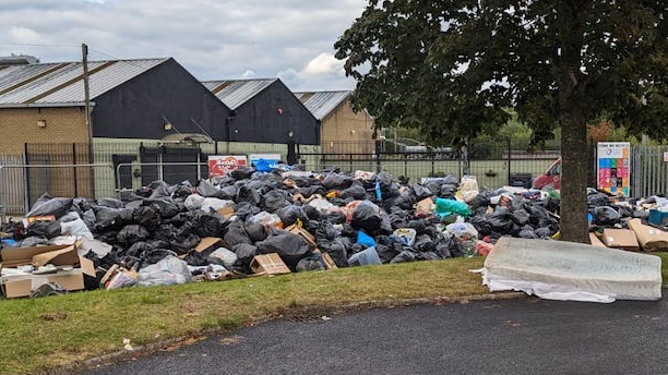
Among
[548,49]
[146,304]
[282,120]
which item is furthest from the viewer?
[282,120]

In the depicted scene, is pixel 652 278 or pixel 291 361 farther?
pixel 652 278

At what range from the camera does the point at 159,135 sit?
37.4m

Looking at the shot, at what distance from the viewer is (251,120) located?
45.3 metres

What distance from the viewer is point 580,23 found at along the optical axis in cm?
975

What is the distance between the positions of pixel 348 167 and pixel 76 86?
39.5 ft

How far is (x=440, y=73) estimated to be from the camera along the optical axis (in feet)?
32.9

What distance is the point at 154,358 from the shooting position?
690cm

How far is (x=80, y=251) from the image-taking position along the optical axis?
38.8ft

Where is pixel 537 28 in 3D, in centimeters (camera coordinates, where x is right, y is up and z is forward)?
(270, 210, 1026)

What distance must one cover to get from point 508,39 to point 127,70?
1165 inches

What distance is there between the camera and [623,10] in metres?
9.46

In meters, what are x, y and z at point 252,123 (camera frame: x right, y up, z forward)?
(-4.55, 3.61, 45.39)

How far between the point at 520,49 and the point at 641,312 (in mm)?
3849

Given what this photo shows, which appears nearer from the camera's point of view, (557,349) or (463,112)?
(557,349)

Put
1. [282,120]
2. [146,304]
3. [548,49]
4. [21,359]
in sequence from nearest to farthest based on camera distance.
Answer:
[21,359]
[146,304]
[548,49]
[282,120]

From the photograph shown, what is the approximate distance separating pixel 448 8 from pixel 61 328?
19.9ft

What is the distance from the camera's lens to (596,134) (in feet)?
175

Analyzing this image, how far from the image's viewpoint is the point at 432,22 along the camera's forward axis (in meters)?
10.4

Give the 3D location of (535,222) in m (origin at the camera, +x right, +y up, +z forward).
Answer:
(4.03, -0.71, 15.38)

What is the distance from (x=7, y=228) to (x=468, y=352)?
31.7 ft

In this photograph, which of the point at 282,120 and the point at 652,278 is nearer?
the point at 652,278

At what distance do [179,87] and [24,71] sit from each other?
24.8 feet
